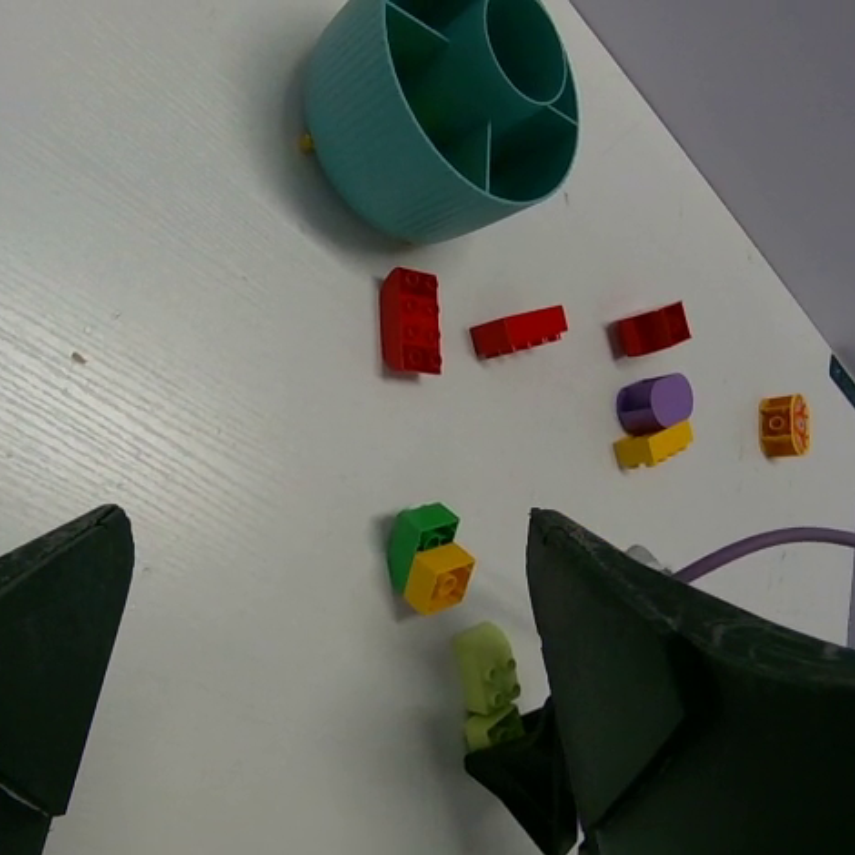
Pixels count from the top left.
1. From what you can see, is the yellow-green lego at (484,655) too wide to fit between fingers opened to 3 inches? Write 1 for yes and 0 for no.
0
2. From the camera's view, does the yellow lego at (646,450) sit to the right or to the left of the yellow-green lego at (484,655)?
Right.
3. On screen, must the yellow lego at (646,450) move down or up to reach the yellow-green lego at (484,655)?
Down.
